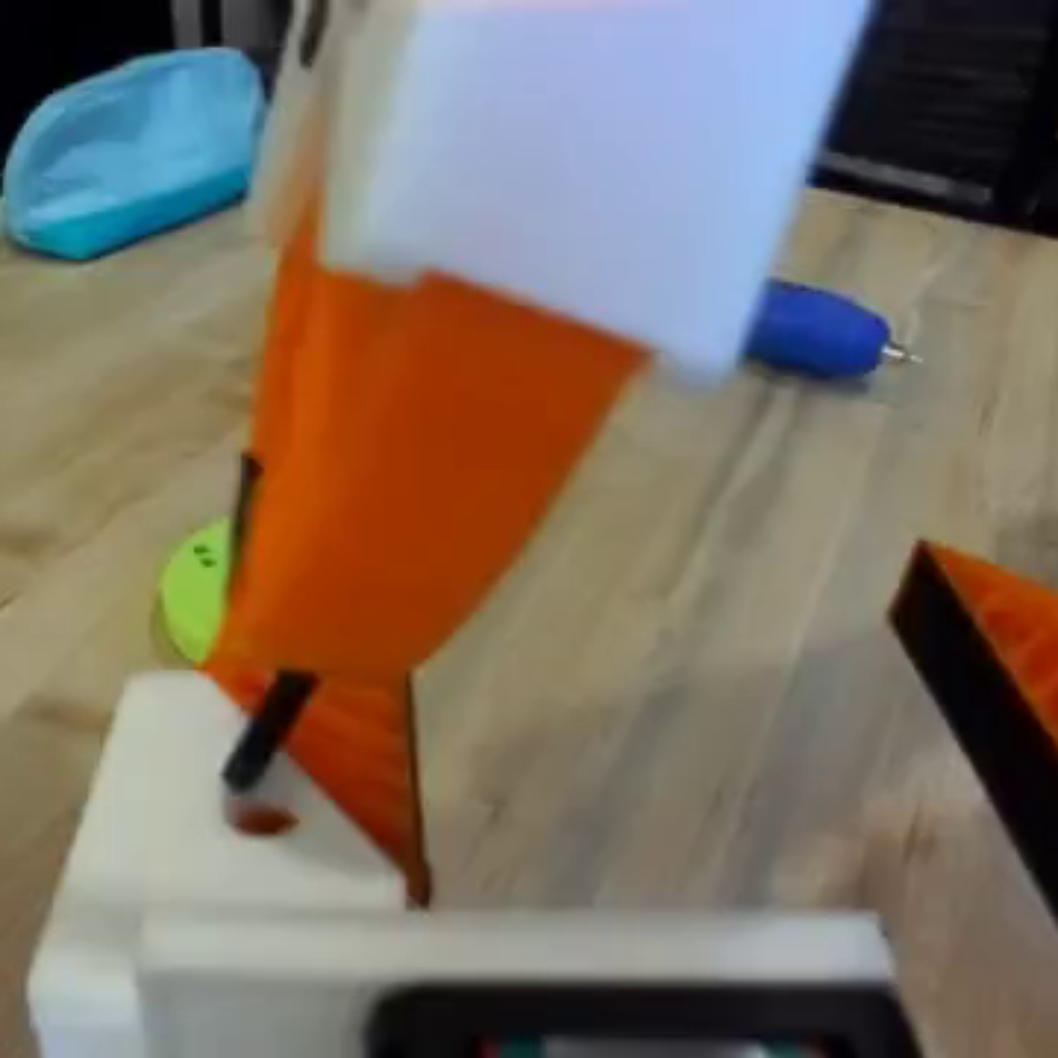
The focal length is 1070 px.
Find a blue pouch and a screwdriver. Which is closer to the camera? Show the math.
Blue pouch: at (133, 145), depth ≈ 69.3 cm
Screwdriver: at (821, 336), depth ≈ 58.4 cm
Compare the depths: 58.4 < 69.3
Closer: screwdriver
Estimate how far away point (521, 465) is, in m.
0.083
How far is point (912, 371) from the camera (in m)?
0.626
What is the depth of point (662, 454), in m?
0.539
